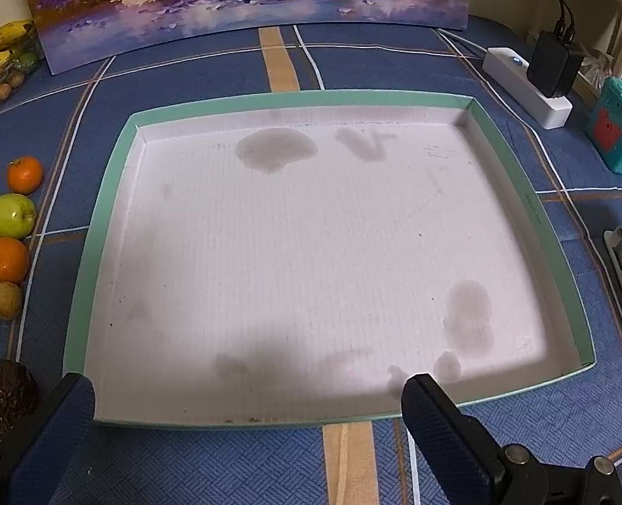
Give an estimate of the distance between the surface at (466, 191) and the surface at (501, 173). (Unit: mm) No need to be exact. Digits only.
39
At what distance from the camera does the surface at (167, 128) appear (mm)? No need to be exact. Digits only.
269
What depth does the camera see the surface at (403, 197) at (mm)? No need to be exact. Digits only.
249
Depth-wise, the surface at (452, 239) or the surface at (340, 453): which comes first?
surface at (340, 453)
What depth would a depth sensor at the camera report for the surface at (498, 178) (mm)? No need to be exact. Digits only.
260
